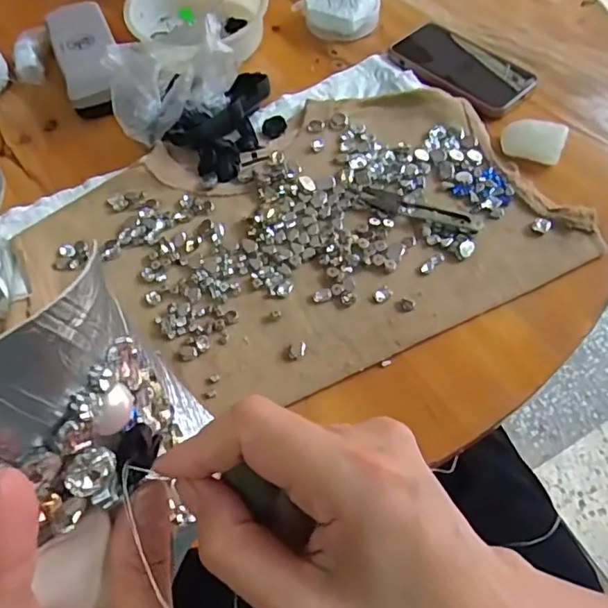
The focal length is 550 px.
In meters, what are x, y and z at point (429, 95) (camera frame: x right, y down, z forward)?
(0.120, -0.199, 0.527)

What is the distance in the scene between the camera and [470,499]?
1.498 feet

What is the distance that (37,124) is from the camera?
1.847 ft

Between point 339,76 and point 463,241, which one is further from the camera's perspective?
point 339,76

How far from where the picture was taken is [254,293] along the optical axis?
0.436 metres

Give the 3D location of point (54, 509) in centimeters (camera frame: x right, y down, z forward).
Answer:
(-7.6, 6.3, 16.9)

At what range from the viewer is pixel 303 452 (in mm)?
162

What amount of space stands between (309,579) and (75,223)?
0.399m

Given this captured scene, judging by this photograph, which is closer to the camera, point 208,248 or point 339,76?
point 208,248

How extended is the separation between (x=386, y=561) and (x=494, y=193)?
383 mm

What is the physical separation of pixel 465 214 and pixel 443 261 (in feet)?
0.166

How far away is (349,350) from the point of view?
0.407 m

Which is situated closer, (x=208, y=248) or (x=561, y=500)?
(x=208, y=248)

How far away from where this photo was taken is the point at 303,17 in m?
0.613

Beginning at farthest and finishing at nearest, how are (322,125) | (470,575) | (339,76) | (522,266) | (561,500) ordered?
(561,500) > (339,76) > (322,125) > (522,266) > (470,575)

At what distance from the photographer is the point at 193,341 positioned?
415mm

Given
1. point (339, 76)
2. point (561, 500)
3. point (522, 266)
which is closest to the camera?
point (522, 266)

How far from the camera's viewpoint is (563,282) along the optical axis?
1.399ft

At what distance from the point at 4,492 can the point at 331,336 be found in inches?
11.40

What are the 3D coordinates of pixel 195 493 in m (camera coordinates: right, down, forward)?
(-0.036, 0.062, 0.182)

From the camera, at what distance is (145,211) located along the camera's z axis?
476 mm

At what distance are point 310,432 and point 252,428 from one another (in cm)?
1.7

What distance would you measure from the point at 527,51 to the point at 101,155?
439mm
